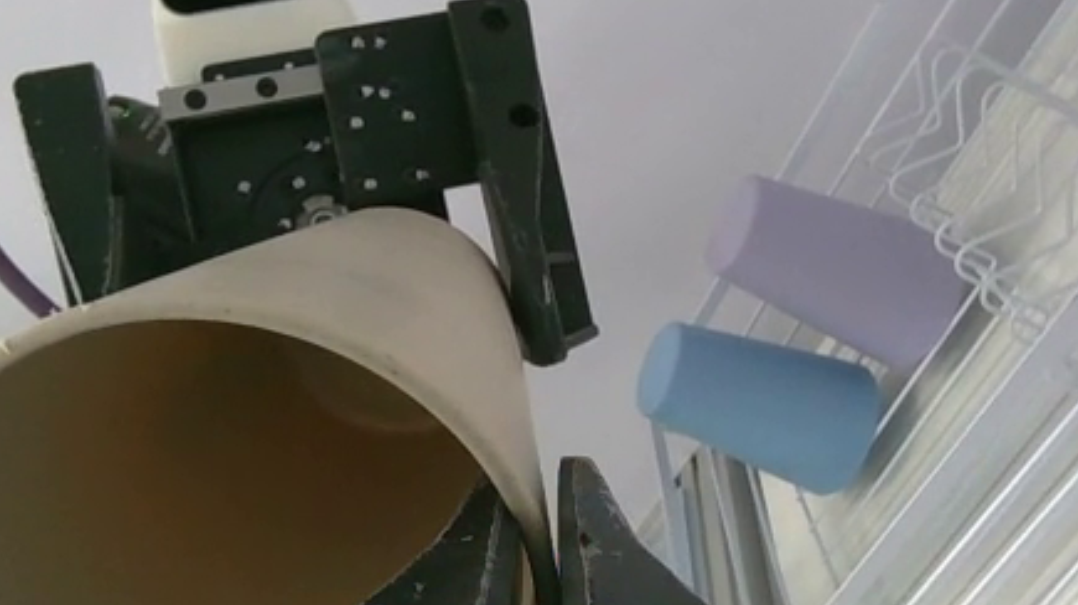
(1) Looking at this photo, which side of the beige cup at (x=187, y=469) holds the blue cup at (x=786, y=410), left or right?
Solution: right
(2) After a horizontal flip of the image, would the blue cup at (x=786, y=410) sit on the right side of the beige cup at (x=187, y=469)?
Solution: no
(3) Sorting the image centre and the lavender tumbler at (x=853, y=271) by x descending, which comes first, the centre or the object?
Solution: the object
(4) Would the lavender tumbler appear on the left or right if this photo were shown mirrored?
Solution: left
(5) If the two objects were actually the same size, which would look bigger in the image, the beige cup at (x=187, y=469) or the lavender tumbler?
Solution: the beige cup
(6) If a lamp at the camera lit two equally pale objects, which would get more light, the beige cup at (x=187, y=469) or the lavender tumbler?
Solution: the beige cup
